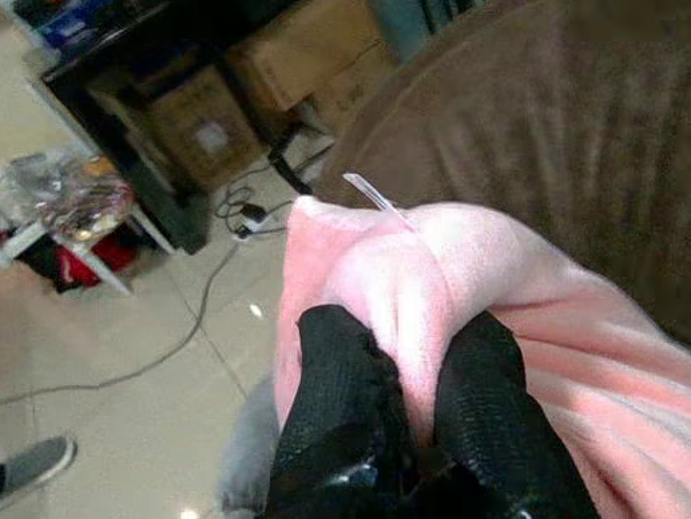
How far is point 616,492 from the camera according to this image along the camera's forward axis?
0.09 meters

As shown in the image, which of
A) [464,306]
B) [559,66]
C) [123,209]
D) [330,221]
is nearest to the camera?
[464,306]

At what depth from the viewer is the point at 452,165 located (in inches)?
22.74

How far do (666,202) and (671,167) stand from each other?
32 millimetres

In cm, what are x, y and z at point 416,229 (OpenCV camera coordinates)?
(1.2, -0.5, 9.0)

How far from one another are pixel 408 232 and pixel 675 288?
1.696 feet

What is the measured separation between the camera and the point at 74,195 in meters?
1.61

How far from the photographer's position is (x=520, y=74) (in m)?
0.53

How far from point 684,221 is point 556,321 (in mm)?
436

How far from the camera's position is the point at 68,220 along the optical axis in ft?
5.38

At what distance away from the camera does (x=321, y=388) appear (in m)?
0.07

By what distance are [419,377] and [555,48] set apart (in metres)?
0.53

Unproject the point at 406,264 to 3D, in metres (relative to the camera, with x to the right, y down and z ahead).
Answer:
(0.009, 0.001, 0.081)

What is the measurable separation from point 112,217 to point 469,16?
1.37 m

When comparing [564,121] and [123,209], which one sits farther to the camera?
[123,209]

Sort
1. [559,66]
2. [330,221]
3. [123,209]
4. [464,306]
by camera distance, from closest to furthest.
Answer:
[464,306]
[330,221]
[559,66]
[123,209]

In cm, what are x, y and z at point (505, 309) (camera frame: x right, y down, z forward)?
(3.3, 1.0, 11.0)

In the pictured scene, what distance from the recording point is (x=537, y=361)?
0.11 metres

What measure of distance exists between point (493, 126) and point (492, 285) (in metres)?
0.50

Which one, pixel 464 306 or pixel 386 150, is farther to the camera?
pixel 386 150

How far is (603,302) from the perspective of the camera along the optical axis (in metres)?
0.13

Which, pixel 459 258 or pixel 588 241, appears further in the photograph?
pixel 588 241

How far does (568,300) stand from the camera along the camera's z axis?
121 mm
